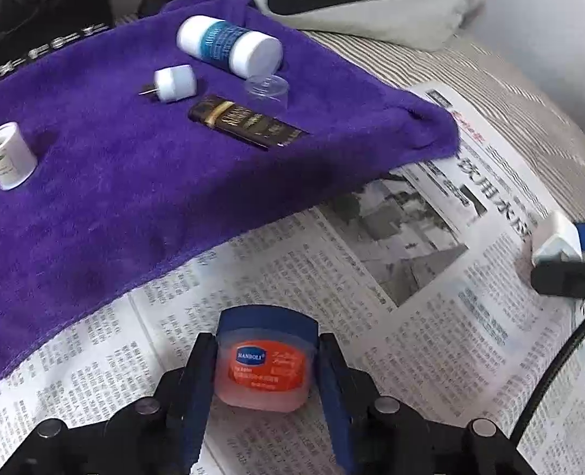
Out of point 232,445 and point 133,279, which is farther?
point 133,279

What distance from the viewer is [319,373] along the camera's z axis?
0.110m

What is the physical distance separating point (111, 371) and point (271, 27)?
24.7 cm

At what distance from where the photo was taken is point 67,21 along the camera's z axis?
0.227 m

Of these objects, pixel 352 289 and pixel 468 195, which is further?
pixel 468 195

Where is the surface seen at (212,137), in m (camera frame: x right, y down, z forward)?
(-0.045, -0.057, 0.180)

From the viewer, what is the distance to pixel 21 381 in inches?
3.97

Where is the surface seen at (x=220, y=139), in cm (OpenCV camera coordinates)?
(-4.0, -5.6, 18.0)

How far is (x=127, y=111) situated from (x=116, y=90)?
3.5 centimetres

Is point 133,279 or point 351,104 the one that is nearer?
point 133,279

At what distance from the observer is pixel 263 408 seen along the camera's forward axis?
0.101 m

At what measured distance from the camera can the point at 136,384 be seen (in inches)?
4.38

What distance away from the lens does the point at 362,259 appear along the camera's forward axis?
6.04 inches

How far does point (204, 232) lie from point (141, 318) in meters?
0.045

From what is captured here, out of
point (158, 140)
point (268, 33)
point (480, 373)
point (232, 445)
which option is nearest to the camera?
point (232, 445)

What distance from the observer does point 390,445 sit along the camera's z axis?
63mm

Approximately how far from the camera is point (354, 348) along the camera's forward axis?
0.130m

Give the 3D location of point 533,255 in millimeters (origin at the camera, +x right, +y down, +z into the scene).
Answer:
(136, 7, 151)

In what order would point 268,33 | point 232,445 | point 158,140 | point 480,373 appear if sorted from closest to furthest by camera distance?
point 232,445 → point 480,373 → point 158,140 → point 268,33

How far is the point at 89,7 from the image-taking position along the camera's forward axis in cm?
23.1

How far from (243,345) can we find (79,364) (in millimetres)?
75

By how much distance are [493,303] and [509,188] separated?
3.77 inches

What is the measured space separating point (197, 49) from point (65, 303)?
0.644 ft
